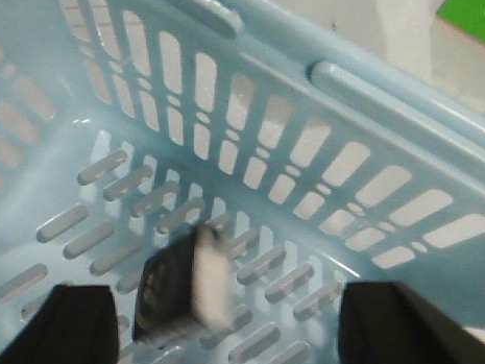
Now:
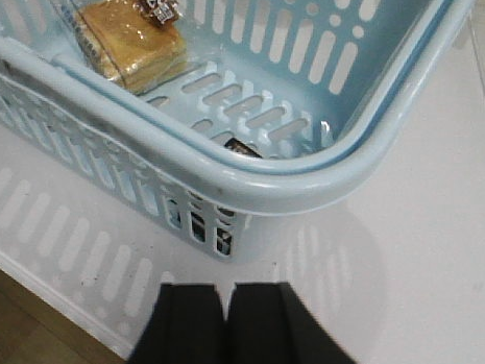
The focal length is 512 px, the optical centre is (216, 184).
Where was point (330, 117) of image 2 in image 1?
hidden
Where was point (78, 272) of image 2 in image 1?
out of view
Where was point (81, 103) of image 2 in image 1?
out of view
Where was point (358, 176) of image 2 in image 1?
out of view
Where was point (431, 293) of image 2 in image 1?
out of view
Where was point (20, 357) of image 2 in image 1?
hidden
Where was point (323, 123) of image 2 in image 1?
hidden
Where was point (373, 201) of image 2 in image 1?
out of view
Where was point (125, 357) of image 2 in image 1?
out of view
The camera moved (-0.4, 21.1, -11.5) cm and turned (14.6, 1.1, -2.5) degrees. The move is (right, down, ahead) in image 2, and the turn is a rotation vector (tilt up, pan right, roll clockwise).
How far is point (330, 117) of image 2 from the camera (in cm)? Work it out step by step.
Match in image 1: hidden, so can't triangulate
Depth by eye ≈ 43.3 cm
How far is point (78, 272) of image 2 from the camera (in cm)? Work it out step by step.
Match in image 1: out of view, so can't triangulate
Depth by eye ≈ 37.0 cm
